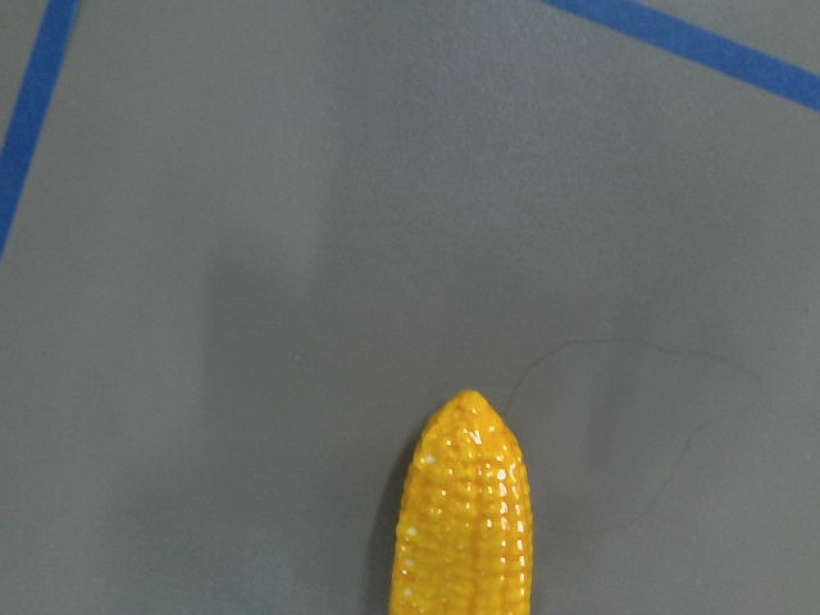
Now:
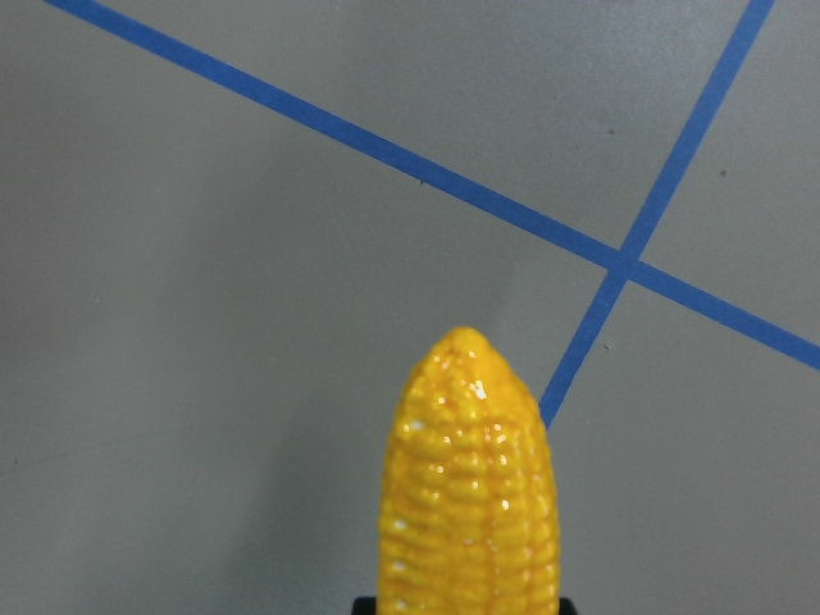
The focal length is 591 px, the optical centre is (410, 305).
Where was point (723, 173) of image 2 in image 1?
out of view
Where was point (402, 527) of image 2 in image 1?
moved
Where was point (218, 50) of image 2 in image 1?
out of view
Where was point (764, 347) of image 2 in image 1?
out of view
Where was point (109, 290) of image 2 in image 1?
out of view
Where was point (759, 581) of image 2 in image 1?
[417, 317]
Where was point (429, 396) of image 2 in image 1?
moved
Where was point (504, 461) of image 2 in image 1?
moved
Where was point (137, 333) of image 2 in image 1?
out of view
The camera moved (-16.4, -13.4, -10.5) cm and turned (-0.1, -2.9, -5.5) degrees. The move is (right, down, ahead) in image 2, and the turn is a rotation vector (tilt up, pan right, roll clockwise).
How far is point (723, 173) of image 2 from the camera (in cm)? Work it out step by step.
In image 1: out of view, so can't triangulate
Depth ~ 27.2 cm
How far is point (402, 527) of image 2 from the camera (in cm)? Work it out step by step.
In image 1: it moved, so can't triangulate
Depth ~ 15.3 cm
